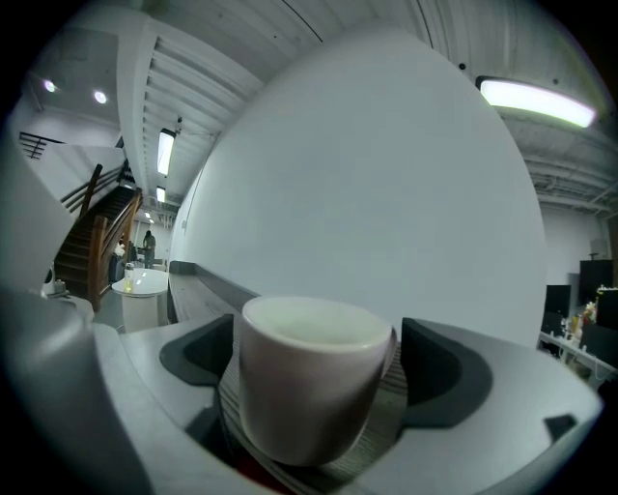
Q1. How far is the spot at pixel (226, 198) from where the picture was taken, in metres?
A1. It's about 0.524 metres away.

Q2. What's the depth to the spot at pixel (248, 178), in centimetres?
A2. The camera is 42.6 centimetres from the spot at pixel (248, 178).

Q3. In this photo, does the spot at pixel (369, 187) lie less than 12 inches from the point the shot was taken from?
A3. yes

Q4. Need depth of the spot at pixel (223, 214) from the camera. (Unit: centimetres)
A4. That's 50.7 centimetres.

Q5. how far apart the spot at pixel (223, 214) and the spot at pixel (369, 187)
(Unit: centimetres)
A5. Around 53.0 centimetres, point to point.

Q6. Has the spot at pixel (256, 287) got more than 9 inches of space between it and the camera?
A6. yes

